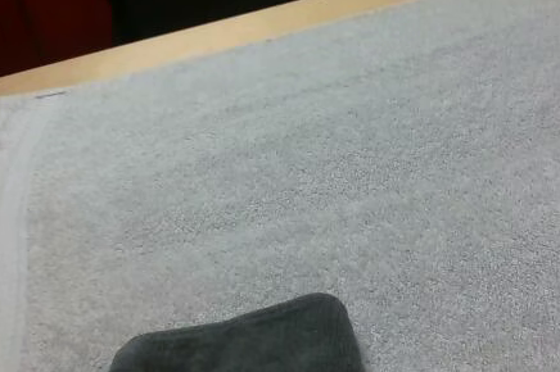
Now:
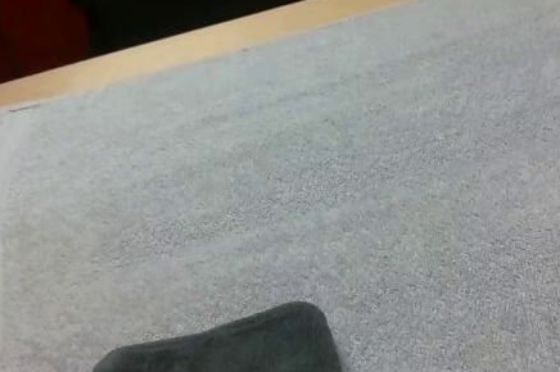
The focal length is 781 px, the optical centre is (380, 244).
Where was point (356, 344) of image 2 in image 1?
[376, 337]
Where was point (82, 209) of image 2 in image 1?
[106, 196]
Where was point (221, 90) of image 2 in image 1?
[245, 80]
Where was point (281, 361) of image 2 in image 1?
[302, 351]
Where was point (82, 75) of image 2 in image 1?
[108, 62]
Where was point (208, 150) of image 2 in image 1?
[232, 140]
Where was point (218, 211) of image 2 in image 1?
[241, 201]
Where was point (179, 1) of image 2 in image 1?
out of view
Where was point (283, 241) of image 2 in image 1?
[304, 233]
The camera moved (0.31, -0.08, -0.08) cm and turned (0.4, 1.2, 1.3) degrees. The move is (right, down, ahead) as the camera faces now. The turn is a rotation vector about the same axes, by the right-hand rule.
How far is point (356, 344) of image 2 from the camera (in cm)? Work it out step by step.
Match in image 1: (376, 337)
Lens distortion: small
Corrected for the turn = (376, 337) rotated by (-0.4, -1.2, -1.3) degrees = (362, 343)
Shift in x = 362 - 356 = 6 px, too small to triangulate
Depth ≈ 39.9 cm
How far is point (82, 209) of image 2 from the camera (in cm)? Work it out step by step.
Match in image 1: (106, 196)
Lens distortion: small
Corrected for the turn = (106, 196) rotated by (-0.4, -1.2, -1.3) degrees = (87, 208)
Shift in x = 87 - 82 = 5 px, too small to triangulate
Depth ≈ 51.1 cm
